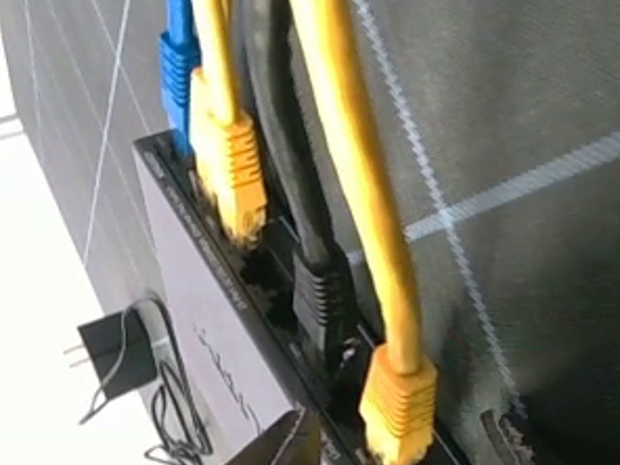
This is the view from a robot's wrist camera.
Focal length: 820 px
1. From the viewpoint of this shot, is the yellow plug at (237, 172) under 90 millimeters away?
nope
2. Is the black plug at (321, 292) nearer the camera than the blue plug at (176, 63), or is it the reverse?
the black plug
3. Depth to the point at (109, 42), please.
344 millimeters
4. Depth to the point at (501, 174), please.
120 millimeters
